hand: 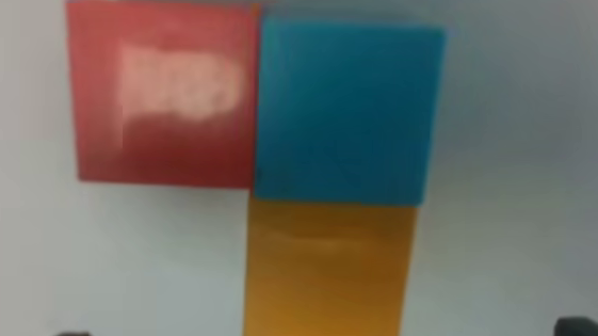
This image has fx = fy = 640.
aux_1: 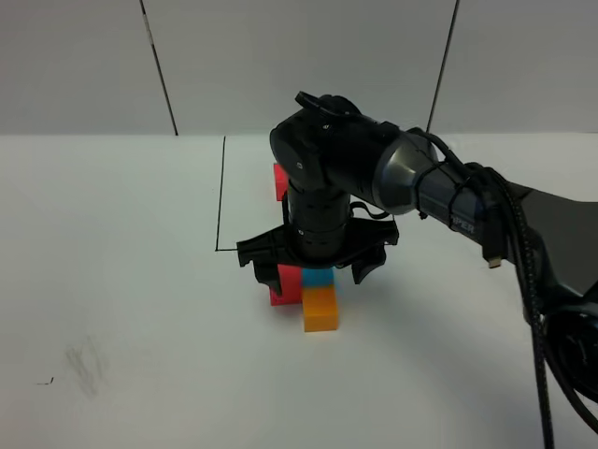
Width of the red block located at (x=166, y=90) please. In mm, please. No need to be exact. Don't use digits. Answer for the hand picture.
Forty millimetres

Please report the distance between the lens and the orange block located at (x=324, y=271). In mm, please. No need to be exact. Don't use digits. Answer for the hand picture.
One hundred fifty-six millimetres

